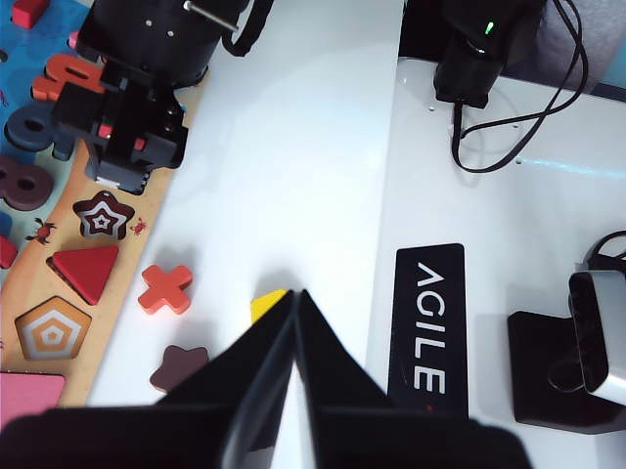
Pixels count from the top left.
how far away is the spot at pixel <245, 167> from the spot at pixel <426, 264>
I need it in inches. 9.2 inches
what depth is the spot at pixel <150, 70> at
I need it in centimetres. 21.5 centimetres
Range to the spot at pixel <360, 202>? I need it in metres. 0.471 metres
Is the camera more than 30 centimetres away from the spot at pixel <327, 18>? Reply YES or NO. YES
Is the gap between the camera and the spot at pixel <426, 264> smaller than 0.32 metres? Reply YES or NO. NO
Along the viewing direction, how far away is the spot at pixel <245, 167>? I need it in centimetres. 46.5 centimetres
